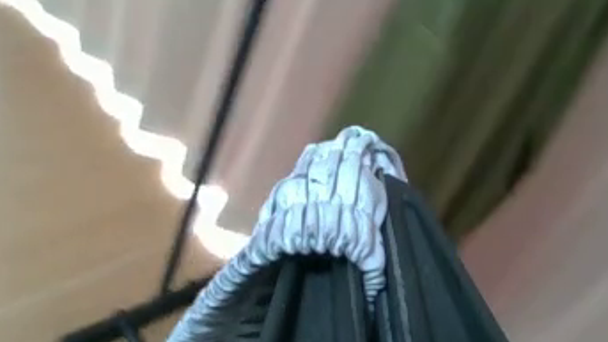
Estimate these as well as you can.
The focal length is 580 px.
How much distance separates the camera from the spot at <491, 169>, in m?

The estimated depth of the spot at <491, 169> from the camera is 0.756 metres.

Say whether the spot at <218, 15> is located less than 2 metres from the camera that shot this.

Yes

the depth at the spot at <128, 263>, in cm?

Seen from the camera, the spot at <128, 263> lies at a depth of 104.3 centimetres.

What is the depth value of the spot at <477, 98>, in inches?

The spot at <477, 98> lies at roughly 29.0 inches from the camera.

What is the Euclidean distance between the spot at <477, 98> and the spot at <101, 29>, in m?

Taking depth into account, the spot at <477, 98> and the spot at <101, 29> are 0.795 metres apart.

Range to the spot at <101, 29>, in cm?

In this image, the depth of the spot at <101, 29> is roughly 118.6 centimetres.

